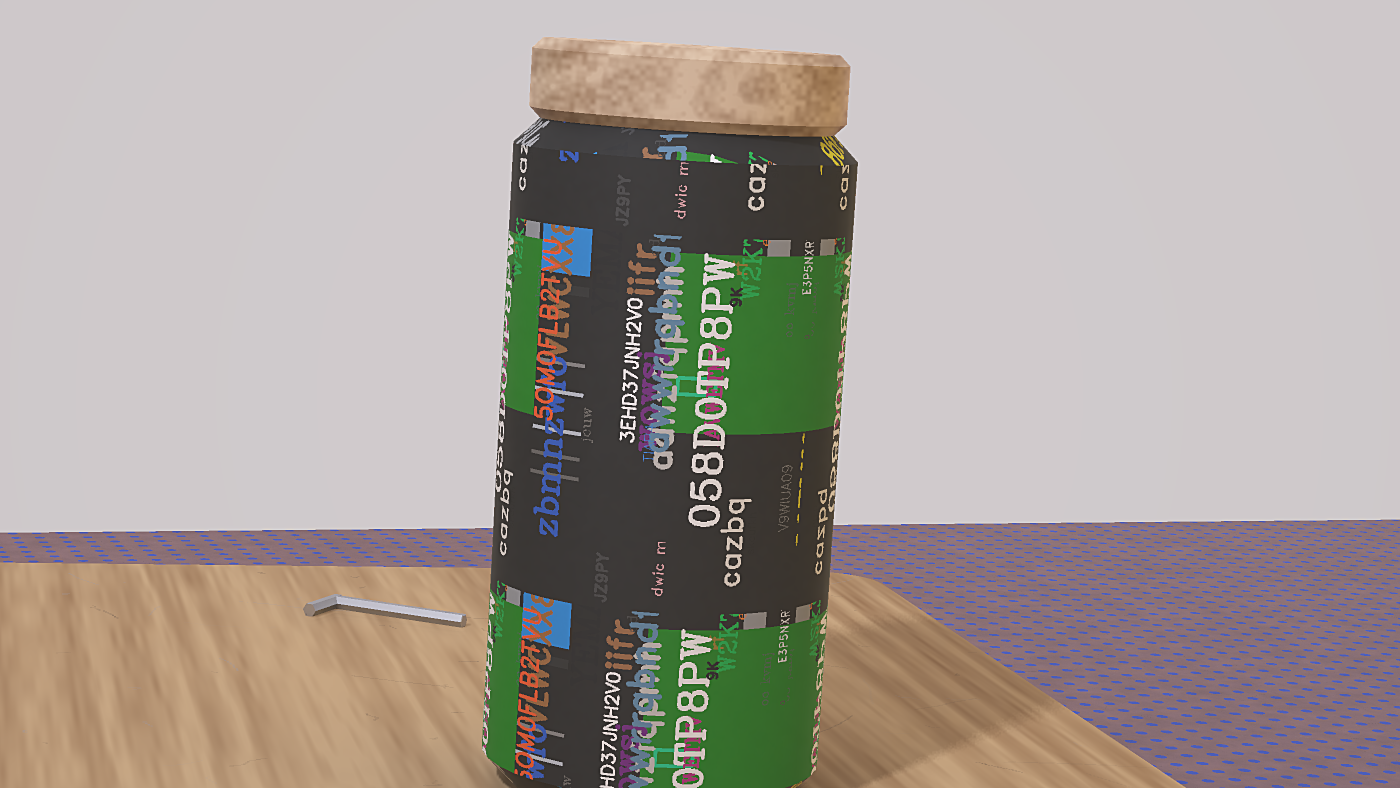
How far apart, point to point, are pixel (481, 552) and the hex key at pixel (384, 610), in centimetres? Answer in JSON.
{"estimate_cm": 429.0}

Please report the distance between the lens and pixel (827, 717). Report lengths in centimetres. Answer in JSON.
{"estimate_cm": 62.0}

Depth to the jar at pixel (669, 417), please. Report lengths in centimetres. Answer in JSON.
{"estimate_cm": 51.6}

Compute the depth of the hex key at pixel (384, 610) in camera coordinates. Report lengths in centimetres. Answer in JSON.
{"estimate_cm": 69.3}

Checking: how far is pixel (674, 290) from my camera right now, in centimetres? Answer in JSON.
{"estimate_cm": 51.3}

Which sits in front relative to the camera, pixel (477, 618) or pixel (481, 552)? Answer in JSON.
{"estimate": "pixel (477, 618)"}

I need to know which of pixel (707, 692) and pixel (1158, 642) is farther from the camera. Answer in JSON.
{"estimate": "pixel (1158, 642)"}

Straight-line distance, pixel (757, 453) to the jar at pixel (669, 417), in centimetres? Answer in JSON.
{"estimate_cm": 1.8}

